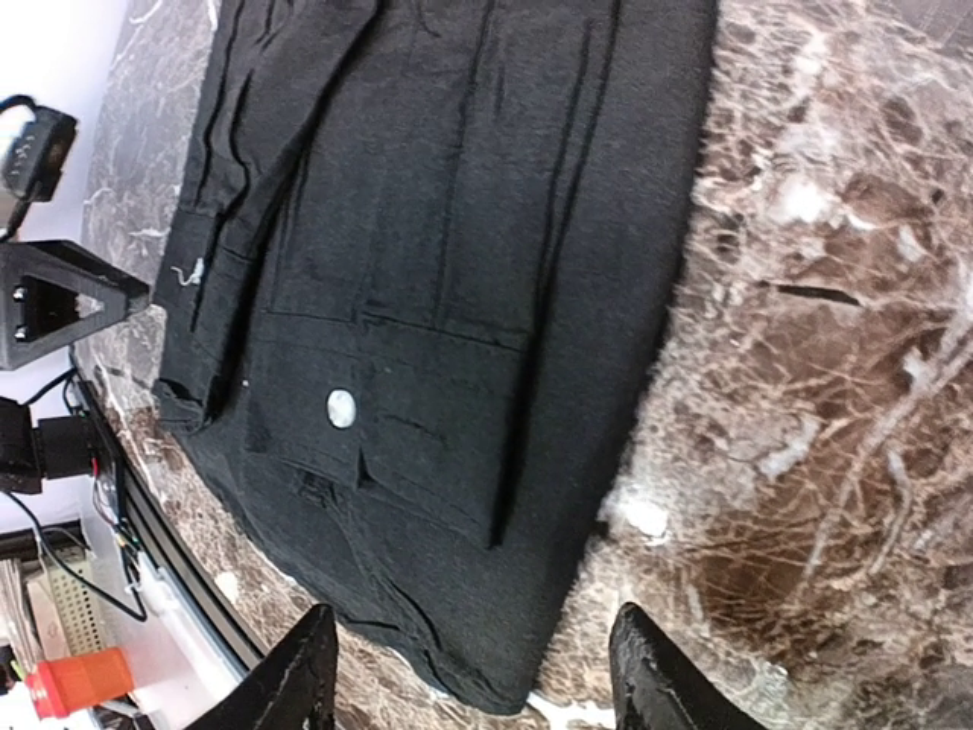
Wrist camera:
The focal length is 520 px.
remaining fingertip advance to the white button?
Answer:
0.076 m
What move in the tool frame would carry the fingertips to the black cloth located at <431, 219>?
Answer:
0.012 m left, 0.065 m up, 0.073 m forward
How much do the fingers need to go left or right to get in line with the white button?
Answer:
0.041 m left
